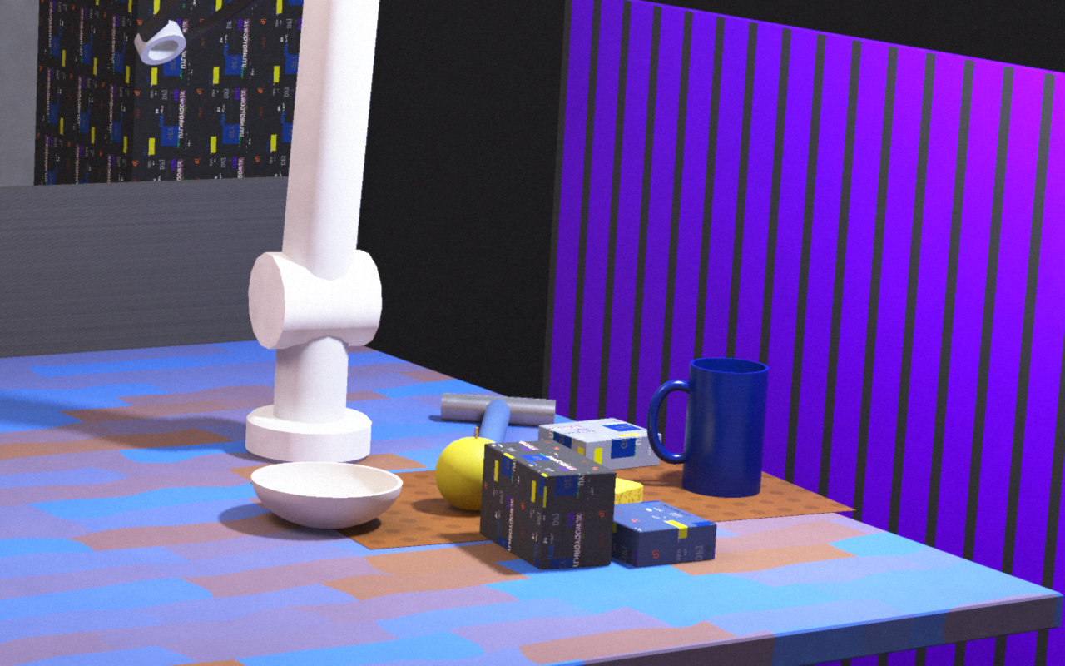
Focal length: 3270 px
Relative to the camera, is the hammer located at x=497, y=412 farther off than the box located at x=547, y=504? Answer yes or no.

yes

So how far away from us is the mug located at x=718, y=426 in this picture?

2.92 m from the camera.

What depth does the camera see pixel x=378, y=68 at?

About 7.30 m from the camera.

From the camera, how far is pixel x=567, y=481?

2.64 m.

